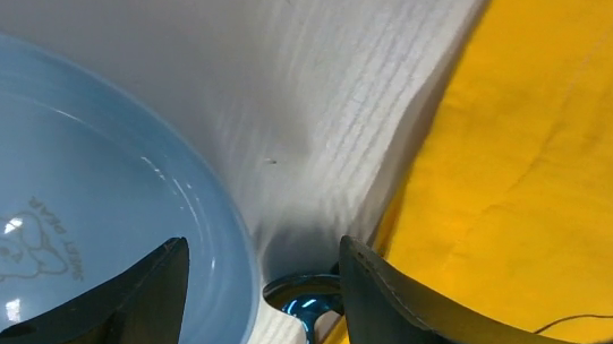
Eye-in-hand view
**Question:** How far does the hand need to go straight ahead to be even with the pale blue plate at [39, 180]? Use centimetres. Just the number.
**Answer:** 2.8

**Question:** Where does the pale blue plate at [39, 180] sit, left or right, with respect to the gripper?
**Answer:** left

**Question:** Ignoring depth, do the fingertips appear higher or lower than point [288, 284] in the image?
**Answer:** higher

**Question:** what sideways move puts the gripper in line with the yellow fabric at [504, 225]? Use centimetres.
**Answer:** right 10.3

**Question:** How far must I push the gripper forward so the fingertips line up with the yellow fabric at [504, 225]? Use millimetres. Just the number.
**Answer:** 28

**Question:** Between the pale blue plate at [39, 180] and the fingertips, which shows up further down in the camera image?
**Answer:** the fingertips

